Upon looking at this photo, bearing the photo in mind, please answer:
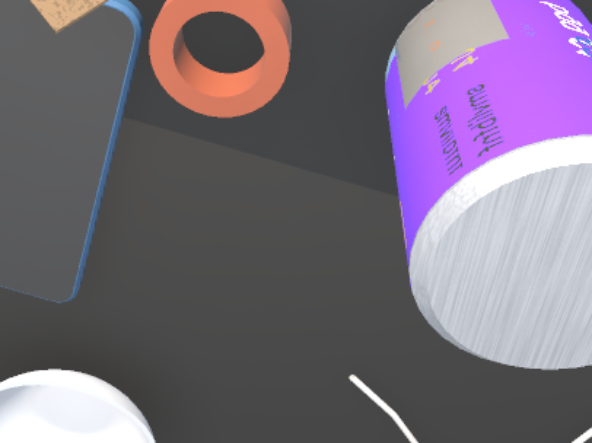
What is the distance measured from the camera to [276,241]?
0.318m

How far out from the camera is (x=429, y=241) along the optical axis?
174 millimetres

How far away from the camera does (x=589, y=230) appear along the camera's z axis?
168 millimetres

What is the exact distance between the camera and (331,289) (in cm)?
33.4

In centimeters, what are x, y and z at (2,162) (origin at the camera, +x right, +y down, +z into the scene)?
(-12.0, -2.4, 28.6)

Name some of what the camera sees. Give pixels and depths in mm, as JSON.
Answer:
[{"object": "can", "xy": [541, 184], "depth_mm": 161}, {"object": "bowl", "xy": [63, 436], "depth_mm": 407}, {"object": "phone", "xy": [16, 127], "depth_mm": 276}]

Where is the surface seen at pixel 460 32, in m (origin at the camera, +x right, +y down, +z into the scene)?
(0.049, -0.057, 0.216)

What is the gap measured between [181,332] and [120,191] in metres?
0.088

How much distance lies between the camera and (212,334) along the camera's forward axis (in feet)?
1.168

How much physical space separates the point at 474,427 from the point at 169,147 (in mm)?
225

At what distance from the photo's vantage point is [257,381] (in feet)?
1.233

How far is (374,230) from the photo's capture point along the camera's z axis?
1.023 ft

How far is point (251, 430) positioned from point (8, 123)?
0.219 metres

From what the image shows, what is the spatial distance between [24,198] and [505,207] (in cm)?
21.0

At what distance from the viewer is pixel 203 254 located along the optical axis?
1.064ft
